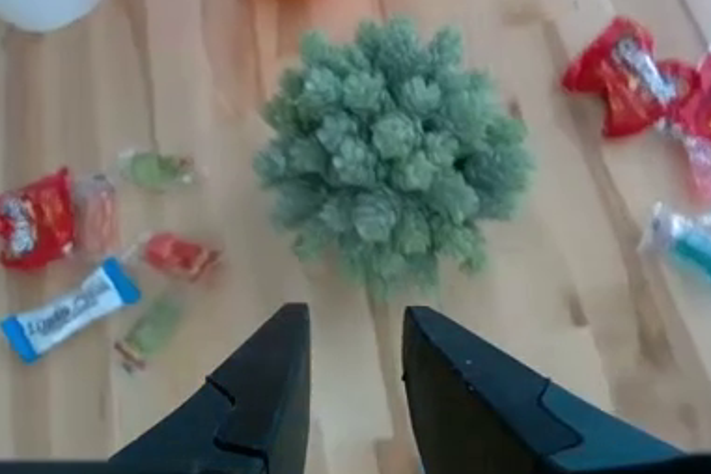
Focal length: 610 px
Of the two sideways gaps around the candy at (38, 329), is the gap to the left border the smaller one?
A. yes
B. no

A

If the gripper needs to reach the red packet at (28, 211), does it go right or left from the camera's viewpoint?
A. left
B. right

A

